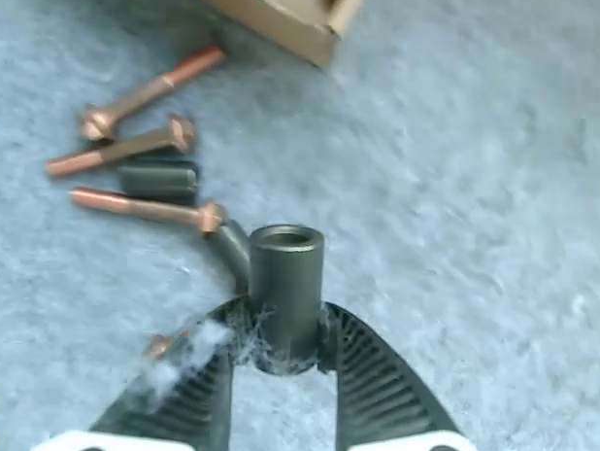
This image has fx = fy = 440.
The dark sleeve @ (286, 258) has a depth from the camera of 0.099 meters.
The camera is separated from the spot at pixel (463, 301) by 0.223 meters.
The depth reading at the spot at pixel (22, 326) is 0.222 meters.
